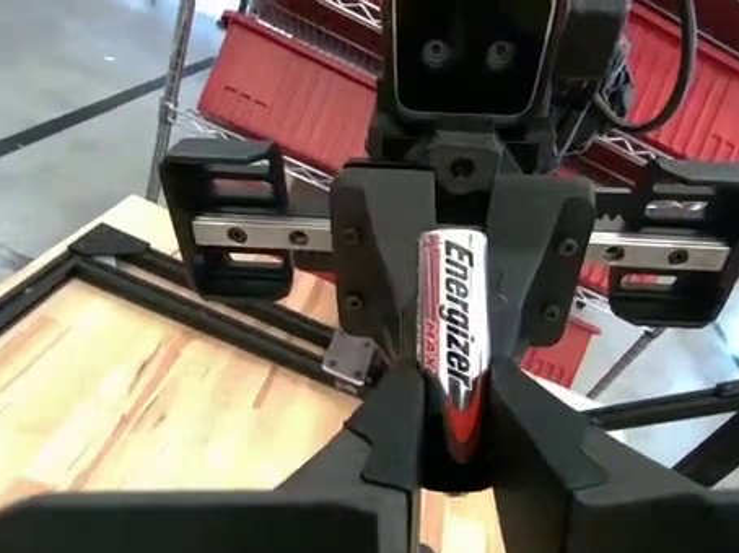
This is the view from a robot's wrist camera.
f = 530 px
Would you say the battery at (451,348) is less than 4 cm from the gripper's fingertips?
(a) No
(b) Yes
(b) Yes
